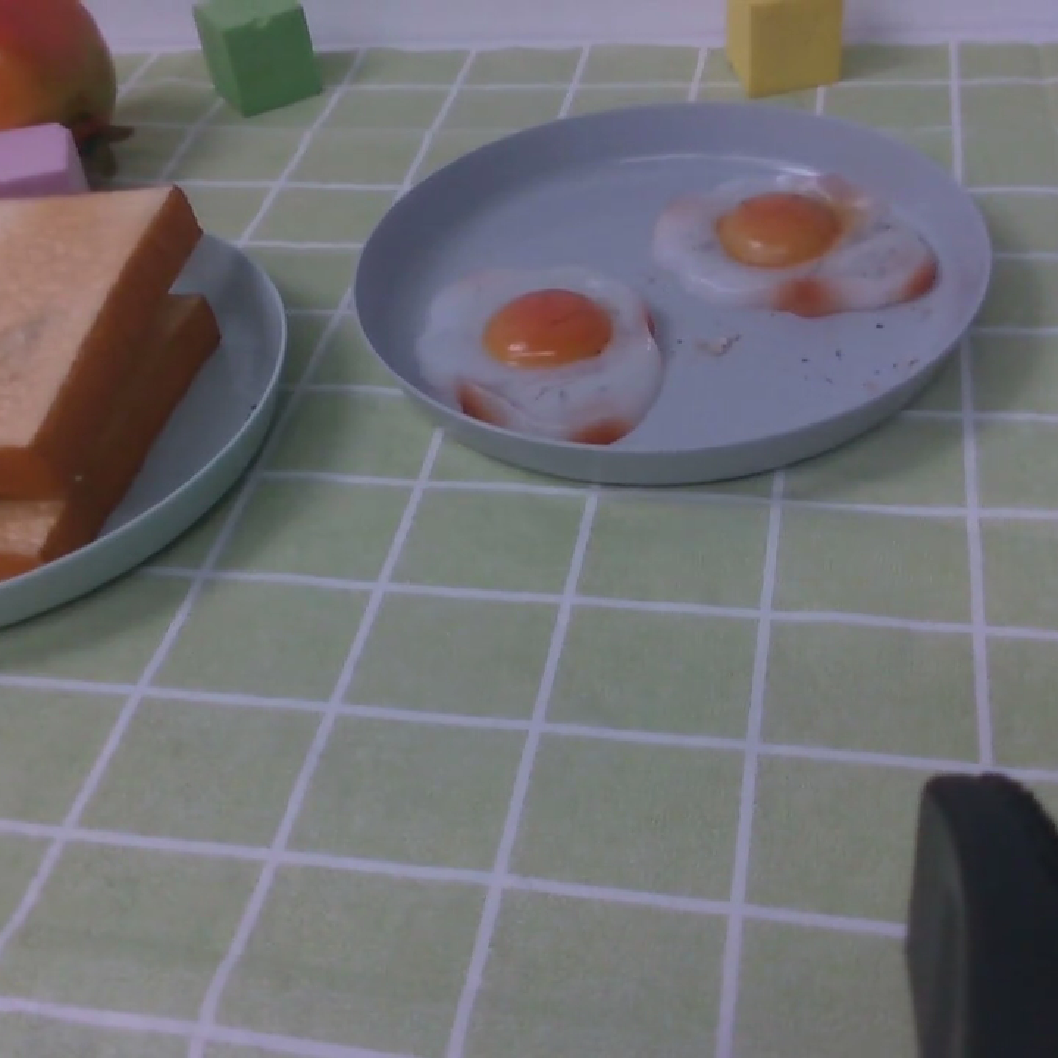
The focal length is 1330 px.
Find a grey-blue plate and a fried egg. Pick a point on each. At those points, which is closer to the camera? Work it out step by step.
Grey-blue plate: pixel (553, 196), depth ≈ 45.7 cm
Fried egg: pixel (540, 350), depth ≈ 38.4 cm
Comparison: 38.4 < 45.7
Answer: fried egg
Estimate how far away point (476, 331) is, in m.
0.40
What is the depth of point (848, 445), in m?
0.35
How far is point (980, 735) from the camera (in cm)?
28.4
